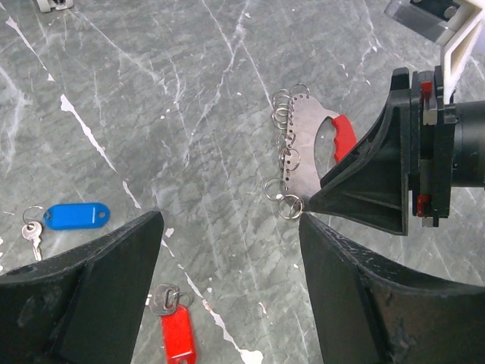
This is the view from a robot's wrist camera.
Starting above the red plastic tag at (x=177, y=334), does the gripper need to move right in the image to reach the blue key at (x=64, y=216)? no
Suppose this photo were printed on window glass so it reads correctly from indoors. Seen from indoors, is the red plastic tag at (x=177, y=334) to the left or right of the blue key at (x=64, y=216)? right
